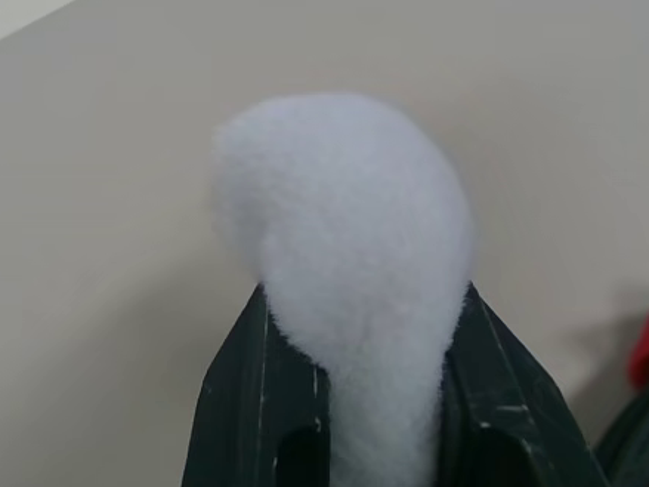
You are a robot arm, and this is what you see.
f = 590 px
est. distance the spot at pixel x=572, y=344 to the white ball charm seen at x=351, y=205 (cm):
9.7
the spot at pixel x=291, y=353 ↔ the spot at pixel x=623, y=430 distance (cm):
9.4
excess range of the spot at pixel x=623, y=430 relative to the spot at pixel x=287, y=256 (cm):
5.9
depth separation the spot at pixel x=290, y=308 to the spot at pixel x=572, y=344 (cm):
7.4
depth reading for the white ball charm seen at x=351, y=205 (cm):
6.4
